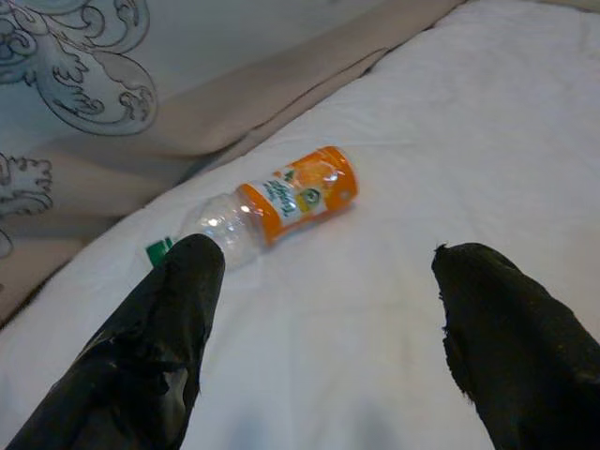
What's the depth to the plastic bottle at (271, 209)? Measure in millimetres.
302 mm.

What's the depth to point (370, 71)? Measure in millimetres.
562 mm.

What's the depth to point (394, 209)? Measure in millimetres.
349 mm.

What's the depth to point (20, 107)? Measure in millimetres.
280 mm.

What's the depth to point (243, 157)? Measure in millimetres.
422 mm.

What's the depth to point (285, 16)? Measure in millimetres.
462 mm.

